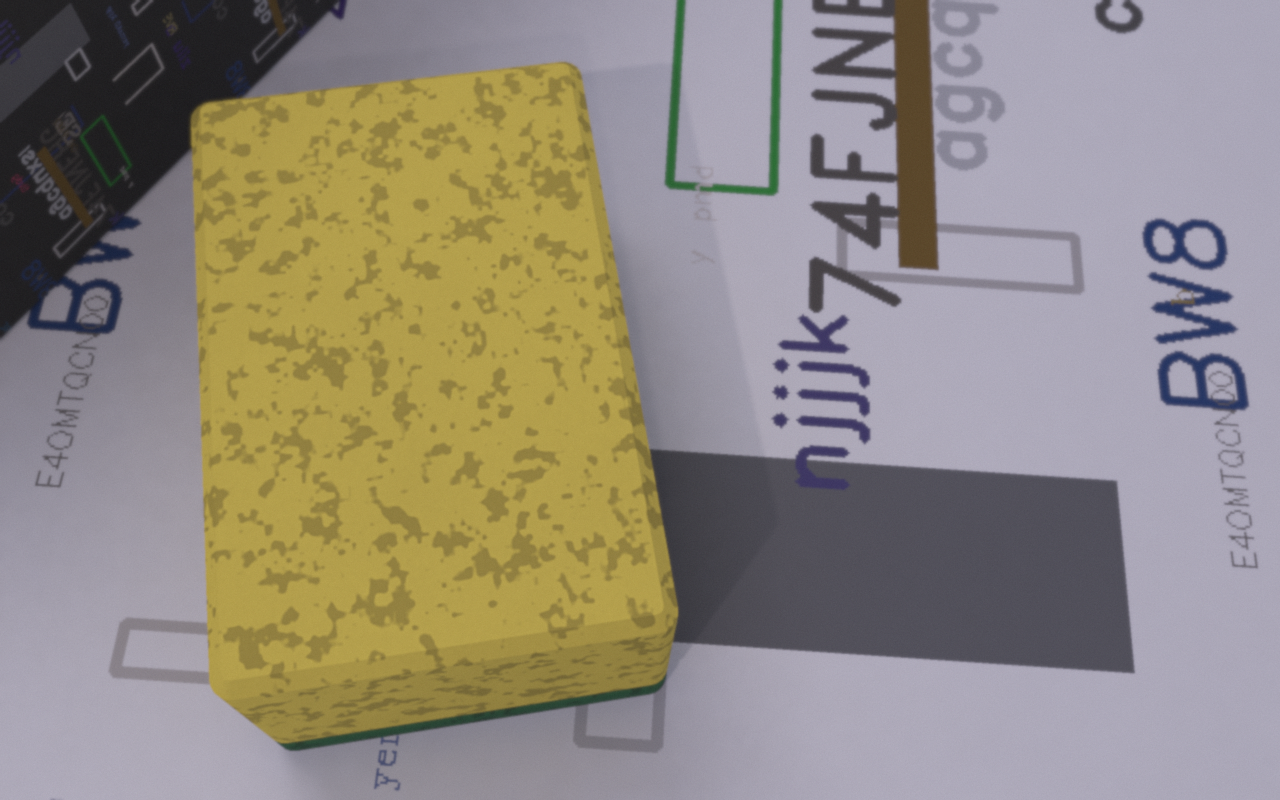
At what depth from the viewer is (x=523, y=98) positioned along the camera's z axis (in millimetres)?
204

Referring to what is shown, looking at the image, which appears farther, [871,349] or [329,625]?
[871,349]

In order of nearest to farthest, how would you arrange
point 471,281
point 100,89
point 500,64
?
point 471,281, point 100,89, point 500,64

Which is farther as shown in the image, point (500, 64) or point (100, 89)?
point (500, 64)

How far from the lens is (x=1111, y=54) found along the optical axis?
0.859 ft

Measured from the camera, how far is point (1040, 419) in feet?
0.751

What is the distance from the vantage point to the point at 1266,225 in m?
0.246

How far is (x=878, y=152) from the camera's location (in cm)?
25.1

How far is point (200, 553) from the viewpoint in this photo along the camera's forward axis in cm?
21.5

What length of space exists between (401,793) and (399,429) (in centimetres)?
5.9

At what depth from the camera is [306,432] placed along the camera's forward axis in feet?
0.592

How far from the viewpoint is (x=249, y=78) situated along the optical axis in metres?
0.250

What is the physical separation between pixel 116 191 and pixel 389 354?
0.082 meters

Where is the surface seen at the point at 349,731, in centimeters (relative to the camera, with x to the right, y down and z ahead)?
(-4.3, 4.9, 19.5)

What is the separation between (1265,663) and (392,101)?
0.538ft

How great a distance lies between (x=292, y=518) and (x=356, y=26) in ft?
0.404

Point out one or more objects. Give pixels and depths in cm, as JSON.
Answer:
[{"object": "sponge", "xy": [419, 411], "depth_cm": 18.2}]

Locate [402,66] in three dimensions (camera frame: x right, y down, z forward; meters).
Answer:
(-0.046, -0.064, 0.256)
